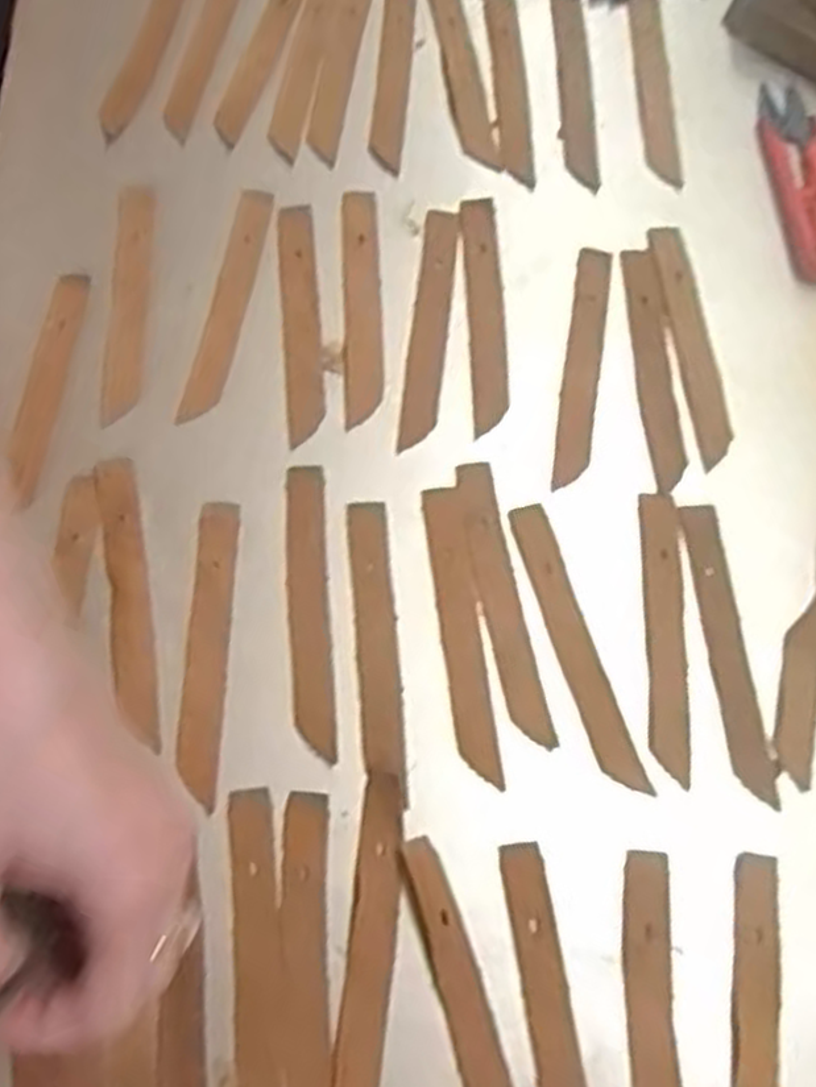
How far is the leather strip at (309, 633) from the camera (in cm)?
41.3
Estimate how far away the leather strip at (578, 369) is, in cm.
45.7
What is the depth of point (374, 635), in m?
0.40
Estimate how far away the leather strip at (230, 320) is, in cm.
46.4
